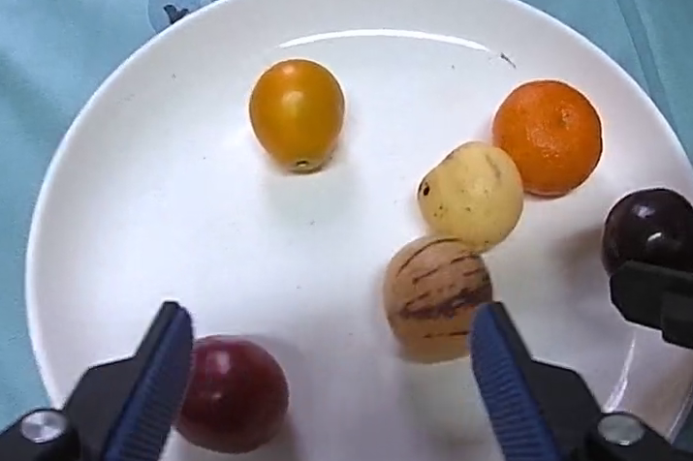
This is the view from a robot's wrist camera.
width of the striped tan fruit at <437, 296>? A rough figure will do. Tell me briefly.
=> 3 cm or so.
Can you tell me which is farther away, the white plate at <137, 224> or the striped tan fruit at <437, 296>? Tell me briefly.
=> The white plate sits farther back.
